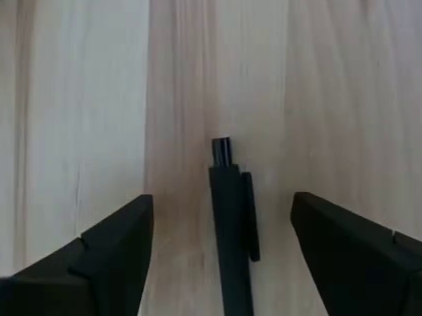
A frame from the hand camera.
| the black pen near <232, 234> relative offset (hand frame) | right by 3 millimetres, then down by 9 millimetres, then back by 4 millimetres |
